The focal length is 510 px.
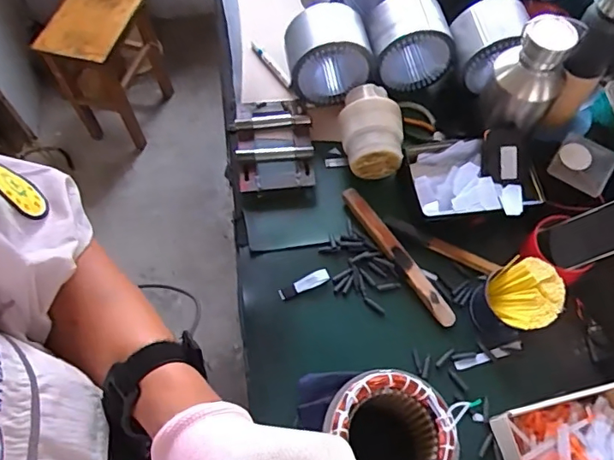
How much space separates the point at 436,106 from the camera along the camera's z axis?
41.44 inches

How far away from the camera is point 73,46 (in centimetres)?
154.0

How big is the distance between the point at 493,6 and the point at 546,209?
0.406 metres

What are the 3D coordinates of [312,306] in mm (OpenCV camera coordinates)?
(10, 124, 828)

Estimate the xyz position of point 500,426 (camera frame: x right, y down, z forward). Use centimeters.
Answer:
(27.0, 27.5, 71.5)

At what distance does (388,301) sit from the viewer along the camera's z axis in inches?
33.05

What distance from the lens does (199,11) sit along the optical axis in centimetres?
211.2

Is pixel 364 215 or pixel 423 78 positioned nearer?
pixel 364 215

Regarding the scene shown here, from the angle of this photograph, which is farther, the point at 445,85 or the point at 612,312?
the point at 445,85

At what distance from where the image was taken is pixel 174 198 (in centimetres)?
184.3

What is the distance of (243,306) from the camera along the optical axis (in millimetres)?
827

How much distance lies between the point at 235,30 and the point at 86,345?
0.949 metres

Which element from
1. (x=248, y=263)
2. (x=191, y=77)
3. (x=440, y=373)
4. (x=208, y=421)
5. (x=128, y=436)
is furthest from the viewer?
(x=191, y=77)

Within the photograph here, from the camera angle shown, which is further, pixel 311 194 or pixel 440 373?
pixel 311 194

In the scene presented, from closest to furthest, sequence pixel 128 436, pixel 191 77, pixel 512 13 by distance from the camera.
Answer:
pixel 128 436 → pixel 512 13 → pixel 191 77

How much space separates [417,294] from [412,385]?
0.243m

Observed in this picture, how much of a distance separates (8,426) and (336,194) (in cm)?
71.9

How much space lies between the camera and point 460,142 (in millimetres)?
903

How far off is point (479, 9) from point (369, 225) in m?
0.469

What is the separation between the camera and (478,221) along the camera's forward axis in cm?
88.9

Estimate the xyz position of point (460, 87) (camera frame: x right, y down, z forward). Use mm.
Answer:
(305, -283, 1017)

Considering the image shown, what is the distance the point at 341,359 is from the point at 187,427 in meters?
0.561

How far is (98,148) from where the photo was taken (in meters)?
1.872
